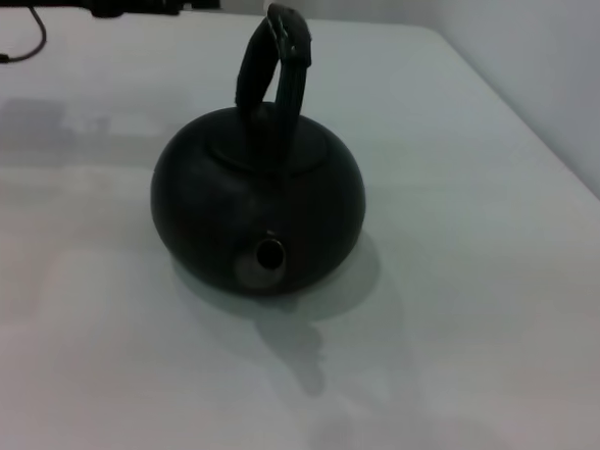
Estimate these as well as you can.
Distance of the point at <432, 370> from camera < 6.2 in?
no
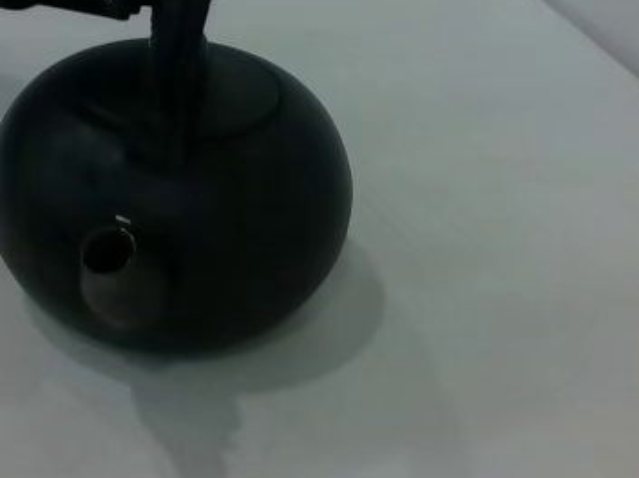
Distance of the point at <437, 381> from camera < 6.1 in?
no
